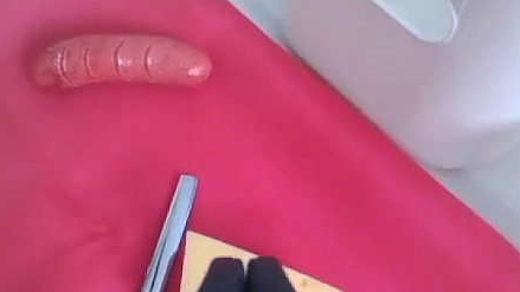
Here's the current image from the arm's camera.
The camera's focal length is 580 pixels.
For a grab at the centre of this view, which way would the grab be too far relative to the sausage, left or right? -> Right.
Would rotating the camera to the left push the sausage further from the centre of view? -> No.
